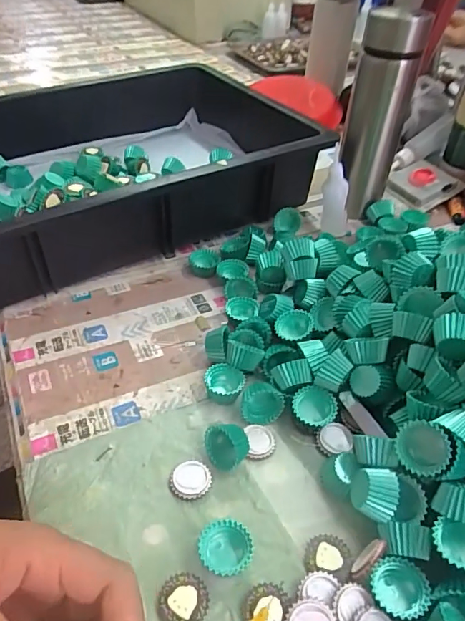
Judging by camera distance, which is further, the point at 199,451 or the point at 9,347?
the point at 9,347

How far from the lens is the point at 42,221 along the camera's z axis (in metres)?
0.38

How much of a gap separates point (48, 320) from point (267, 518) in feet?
0.86

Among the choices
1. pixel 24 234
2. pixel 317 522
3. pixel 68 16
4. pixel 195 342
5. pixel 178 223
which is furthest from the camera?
pixel 68 16

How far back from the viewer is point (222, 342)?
38.7 centimetres

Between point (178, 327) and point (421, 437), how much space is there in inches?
8.99

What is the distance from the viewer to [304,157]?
1.688ft

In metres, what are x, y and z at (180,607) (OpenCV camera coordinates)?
(-0.029, 0.167, 0.255)

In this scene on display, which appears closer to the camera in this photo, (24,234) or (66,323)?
(24,234)

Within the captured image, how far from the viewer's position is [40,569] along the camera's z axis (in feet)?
0.68

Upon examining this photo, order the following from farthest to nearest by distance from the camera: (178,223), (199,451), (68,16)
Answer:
(68,16), (178,223), (199,451)

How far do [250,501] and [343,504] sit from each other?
0.06m

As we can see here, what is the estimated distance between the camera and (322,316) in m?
0.42

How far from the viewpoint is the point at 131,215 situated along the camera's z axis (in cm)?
43.2

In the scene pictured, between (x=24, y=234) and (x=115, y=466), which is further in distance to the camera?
(x=24, y=234)

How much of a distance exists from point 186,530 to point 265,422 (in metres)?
0.10

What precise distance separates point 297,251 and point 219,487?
0.23 m

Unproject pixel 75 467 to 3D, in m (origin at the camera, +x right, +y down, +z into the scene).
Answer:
(-0.109, 0.109, 0.317)

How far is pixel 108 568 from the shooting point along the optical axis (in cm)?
21.4

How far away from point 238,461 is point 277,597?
0.09 m

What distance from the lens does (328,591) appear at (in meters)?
0.27

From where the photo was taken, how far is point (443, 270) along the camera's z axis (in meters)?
0.34

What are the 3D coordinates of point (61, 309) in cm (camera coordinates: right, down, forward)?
(-16.3, -0.1, 44.0)
